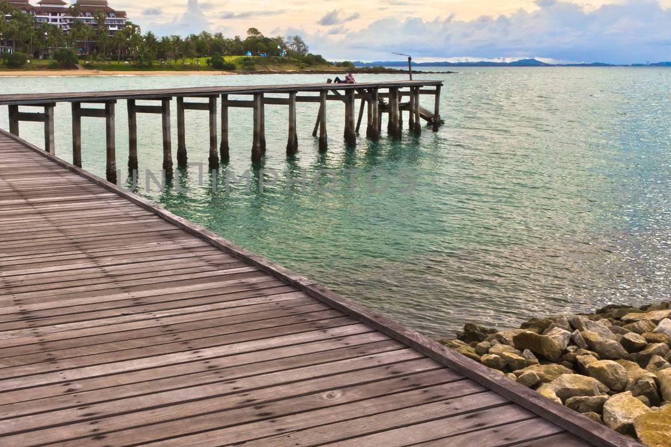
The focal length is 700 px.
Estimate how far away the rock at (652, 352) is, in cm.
709.0
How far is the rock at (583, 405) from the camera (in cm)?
548.0
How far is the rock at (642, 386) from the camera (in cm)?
604.7
